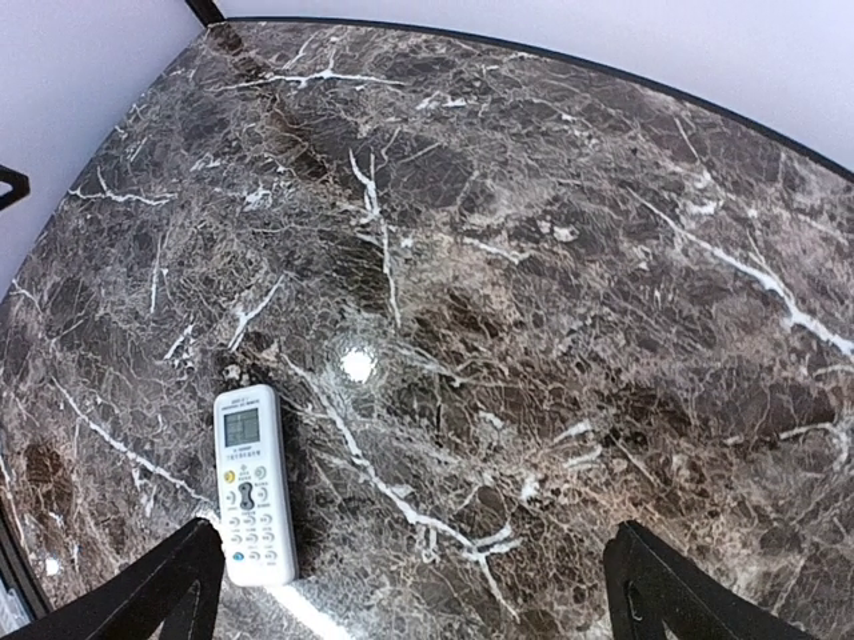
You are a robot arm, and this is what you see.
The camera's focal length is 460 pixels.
Input: Gripper needs to face the remote control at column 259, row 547. What's the shift across and up/down?
A) right 9.6 centimetres / down 14.5 centimetres
B) right 9.6 centimetres / up 14.5 centimetres
C) left 9.6 centimetres / down 14.5 centimetres
D) left 9.6 centimetres / up 14.5 centimetres
Output: C)
Input: How far should the end effector advance along its axis to be level with the remote control?
A) 10.1 centimetres
B) 6.3 centimetres
Output: A)
